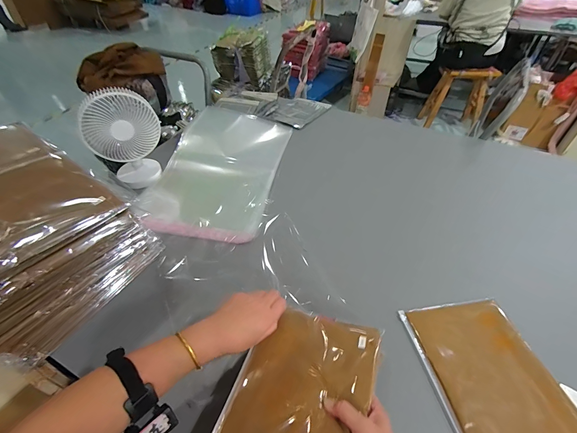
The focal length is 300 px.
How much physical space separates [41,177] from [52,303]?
207mm

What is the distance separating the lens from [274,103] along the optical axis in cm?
121.3

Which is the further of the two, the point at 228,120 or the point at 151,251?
the point at 228,120

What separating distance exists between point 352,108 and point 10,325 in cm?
258.0

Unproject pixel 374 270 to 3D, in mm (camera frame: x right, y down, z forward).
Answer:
(309, 196, 1067)

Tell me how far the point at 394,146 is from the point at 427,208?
0.822 feet

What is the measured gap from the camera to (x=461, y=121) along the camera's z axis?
2.47 meters

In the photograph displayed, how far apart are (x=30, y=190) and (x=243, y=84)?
46.60 inches

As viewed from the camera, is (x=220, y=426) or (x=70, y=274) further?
(x=70, y=274)

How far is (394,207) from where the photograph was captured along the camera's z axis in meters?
1.07

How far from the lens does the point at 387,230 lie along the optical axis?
106.7 centimetres

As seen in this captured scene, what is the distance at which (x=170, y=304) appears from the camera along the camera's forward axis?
598mm

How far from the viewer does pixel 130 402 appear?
1.116 ft

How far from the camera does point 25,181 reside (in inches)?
18.11

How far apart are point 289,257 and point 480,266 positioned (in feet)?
2.06

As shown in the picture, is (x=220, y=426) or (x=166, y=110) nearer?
(x=220, y=426)

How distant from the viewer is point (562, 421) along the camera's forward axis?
45.6 cm

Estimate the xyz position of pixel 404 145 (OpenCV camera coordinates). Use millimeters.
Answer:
(418, -256, 1090)

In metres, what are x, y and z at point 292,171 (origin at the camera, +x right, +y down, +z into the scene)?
(0.013, -0.150, 0.997)

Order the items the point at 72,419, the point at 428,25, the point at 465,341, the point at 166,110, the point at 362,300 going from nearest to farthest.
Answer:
the point at 72,419
the point at 465,341
the point at 362,300
the point at 166,110
the point at 428,25

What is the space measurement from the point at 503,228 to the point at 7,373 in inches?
54.45

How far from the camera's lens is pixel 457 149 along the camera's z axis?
104.5 centimetres

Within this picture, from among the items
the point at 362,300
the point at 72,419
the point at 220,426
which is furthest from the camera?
the point at 362,300
